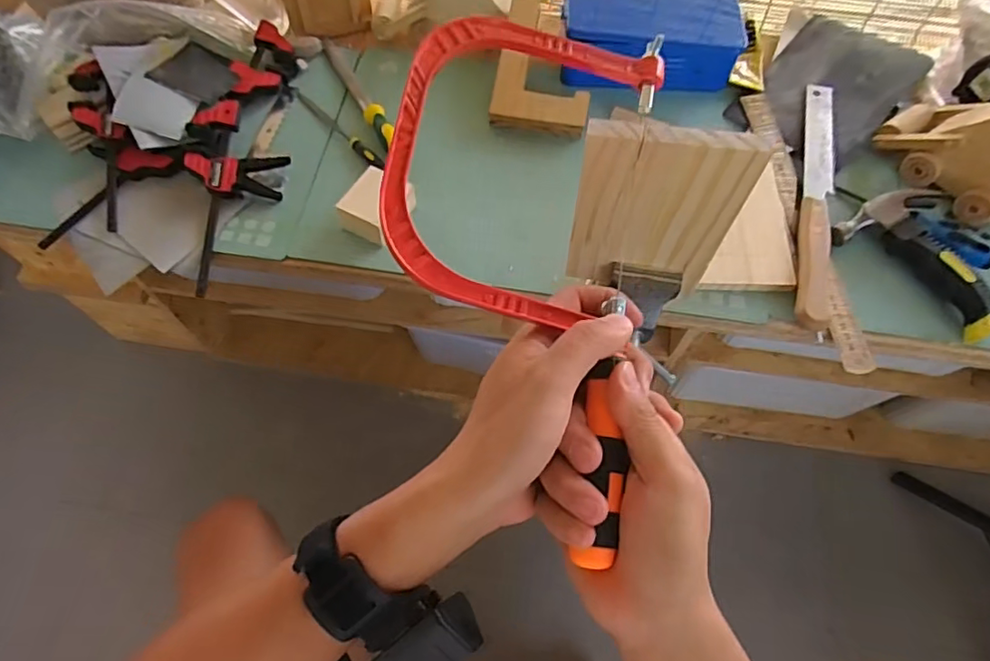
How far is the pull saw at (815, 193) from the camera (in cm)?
54.0
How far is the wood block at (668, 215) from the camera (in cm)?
36.9
